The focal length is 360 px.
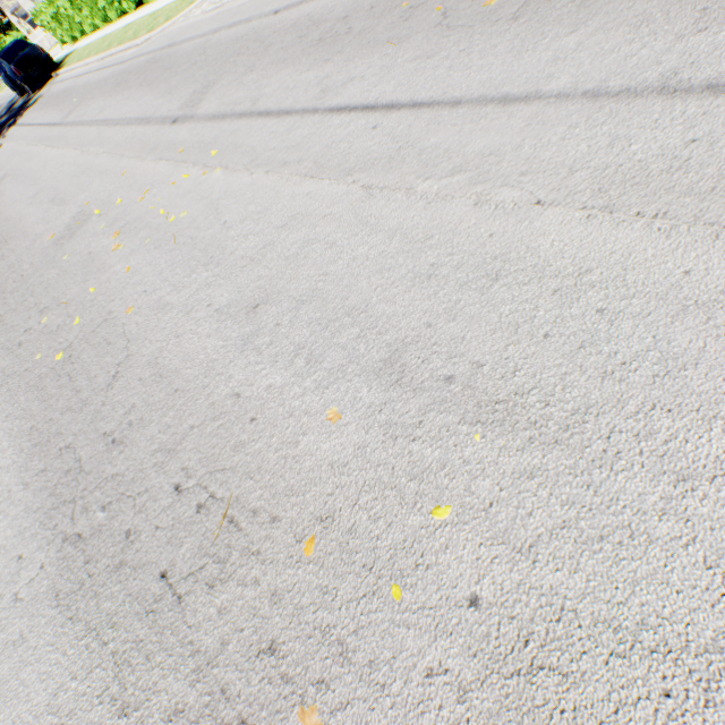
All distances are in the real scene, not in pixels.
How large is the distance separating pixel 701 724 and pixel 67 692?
2657mm

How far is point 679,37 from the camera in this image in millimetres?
2184

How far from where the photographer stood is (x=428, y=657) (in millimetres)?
1316

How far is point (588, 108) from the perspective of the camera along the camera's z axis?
7.30 ft

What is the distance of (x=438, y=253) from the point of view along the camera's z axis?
217 cm

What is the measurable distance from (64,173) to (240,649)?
367 inches

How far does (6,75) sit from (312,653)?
28288 millimetres

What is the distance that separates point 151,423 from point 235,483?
3.19ft

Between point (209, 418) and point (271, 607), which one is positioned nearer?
point (271, 607)

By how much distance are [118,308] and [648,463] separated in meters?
4.19

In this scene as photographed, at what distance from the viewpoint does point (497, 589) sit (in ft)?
4.34

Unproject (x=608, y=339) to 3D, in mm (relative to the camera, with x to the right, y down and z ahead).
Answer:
(1059, -100, 1559)

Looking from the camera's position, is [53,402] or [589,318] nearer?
[589,318]

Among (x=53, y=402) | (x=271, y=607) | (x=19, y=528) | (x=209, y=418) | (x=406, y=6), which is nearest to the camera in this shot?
(x=271, y=607)

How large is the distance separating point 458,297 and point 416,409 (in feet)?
2.19

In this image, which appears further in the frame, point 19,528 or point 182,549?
point 19,528

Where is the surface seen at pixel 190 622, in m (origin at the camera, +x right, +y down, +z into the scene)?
(-0.82, 1.25, 1.74)

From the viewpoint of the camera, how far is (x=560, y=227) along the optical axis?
1.92 m

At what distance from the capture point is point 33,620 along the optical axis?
7.06 ft

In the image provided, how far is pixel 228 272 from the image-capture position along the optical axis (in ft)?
9.96

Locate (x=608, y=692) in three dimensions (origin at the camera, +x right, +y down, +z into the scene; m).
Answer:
(0.75, 1.00, 1.10)

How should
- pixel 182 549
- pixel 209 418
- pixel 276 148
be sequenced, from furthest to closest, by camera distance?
pixel 276 148 > pixel 209 418 > pixel 182 549

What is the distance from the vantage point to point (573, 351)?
1594 millimetres
